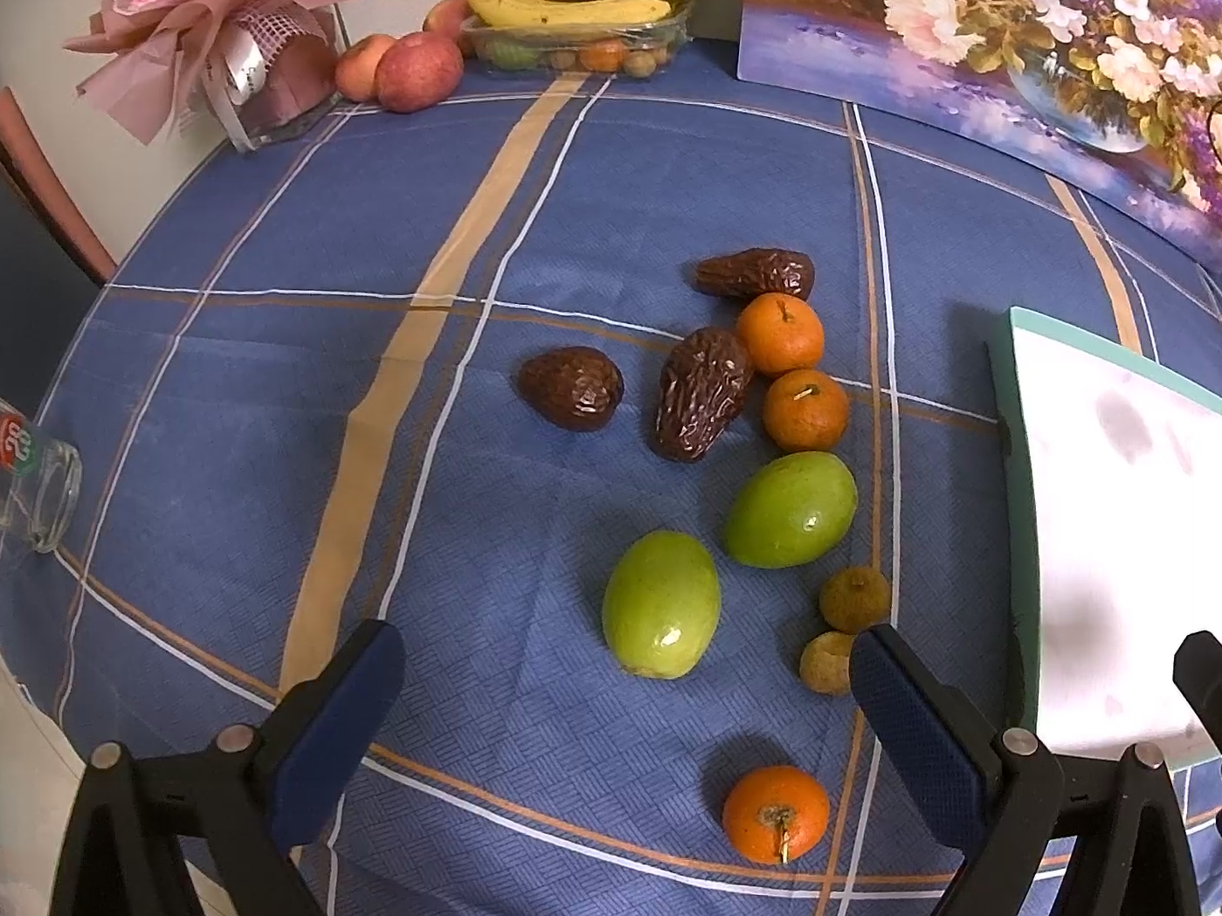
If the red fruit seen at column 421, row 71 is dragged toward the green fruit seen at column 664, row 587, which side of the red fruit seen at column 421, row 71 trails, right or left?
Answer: Left.
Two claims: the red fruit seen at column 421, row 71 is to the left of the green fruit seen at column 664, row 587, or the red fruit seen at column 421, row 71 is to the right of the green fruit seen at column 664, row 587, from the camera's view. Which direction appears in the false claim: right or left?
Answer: Right.
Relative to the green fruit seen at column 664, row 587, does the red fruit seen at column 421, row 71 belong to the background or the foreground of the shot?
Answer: The background.
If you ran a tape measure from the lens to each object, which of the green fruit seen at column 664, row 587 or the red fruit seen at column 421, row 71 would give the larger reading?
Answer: The red fruit.
